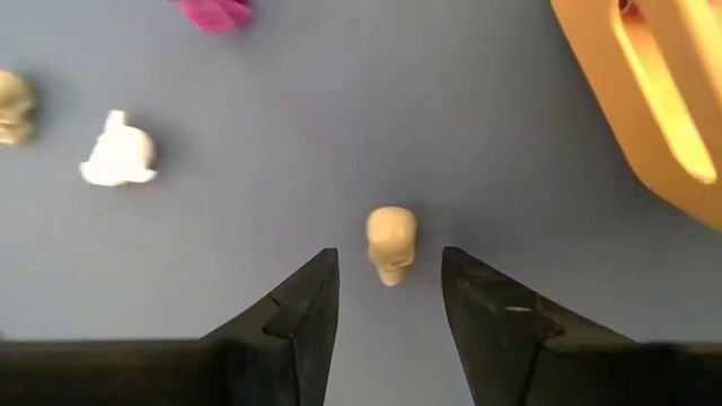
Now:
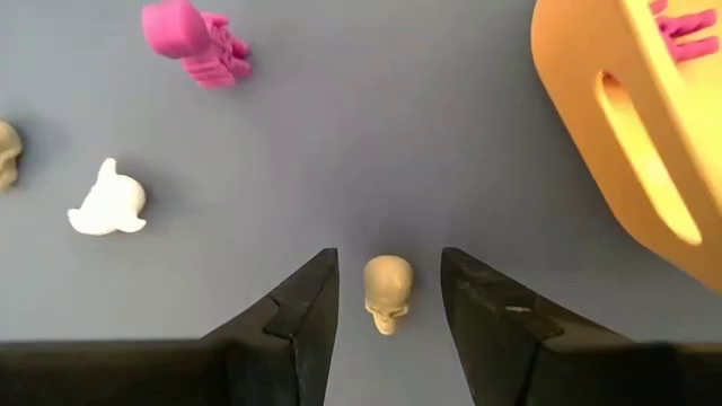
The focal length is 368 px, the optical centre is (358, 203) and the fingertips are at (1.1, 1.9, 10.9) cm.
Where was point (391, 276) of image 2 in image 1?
[395, 227]
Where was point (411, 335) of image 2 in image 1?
[414, 288]
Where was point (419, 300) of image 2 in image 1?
[424, 251]
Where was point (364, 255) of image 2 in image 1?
[369, 207]
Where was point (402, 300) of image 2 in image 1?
[406, 250]
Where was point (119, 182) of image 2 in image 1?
[126, 134]
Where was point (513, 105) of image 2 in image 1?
[529, 51]
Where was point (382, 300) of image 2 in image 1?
[386, 251]
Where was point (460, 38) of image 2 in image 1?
out of view
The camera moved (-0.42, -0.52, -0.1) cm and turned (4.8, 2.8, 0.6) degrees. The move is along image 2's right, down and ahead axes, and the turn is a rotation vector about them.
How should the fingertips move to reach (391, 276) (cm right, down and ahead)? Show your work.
In image 1: (395, 227)
Lens distortion: small
Corrected for the turn = (395, 227) rotated by (-4.8, -2.8, -0.6) degrees = (378, 258)
Parallax in y = 258 − 276 = -18 px
Pixels from centre = 258 − 203 = 55 px
Depth = (focal length × move down − pixels from centre × move ahead) ÷ parallax = (368 × (-0.52) − 55 × (-0.1)) ÷ (-18) = (-191.36 − (-5.5)) ÷ (-18) = -185.86 ÷ (-18) = 10.3 cm
Right of the camera = (x − centre x) × depth ÷ focal length = (391 − 358) × 10.3 ÷ 368 = 0.9 cm
Down from the camera = (y − centre y) × depth ÷ focal length = (276 − 203) × 10.3 ÷ 368 = 2.0 cm
From the fingertips = (right, down, depth) − fingertips = (0.9, 2.0, 10.3) − (1.1, 1.9, 10.9) = (-0.2, 0.1, -0.6) cm
Between the fingers? yes
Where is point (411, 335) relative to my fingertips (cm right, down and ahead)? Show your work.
In image 1: (414, 288)
Lens distortion: small
Corrected for the turn = (414, 288) rotated by (-4.8, -2.8, -0.6) degrees = (398, 320)
Parallax in y = 320 − 335 = -15 px
Pixels from centre = 320 − 203 = 117 px
Depth = (focal length × move down − pixels from centre × move ahead) ÷ parallax = (368 × (-0.52) − 117 × (-0.1)) ÷ (-15) = (-191.36 − (-11.7)) ÷ (-15) = -179.66 ÷ (-15) = 12.0 cm
Right of the camera = (x − centre x) × depth ÷ focal length = (411 − 358) × 12.0 ÷ 368 = 1.7 cm
Down from the camera = (y − centre y) × depth ÷ focal length = (335 − 203) × 12.0 ÷ 368 = 4.3 cm
From the fingertips = (right, down, depth) − fingertips = (1.7, 4.3, 12.0) − (1.1, 1.9, 10.9) = (0.6, 2.4, 1.1) cm
Between the fingers? no
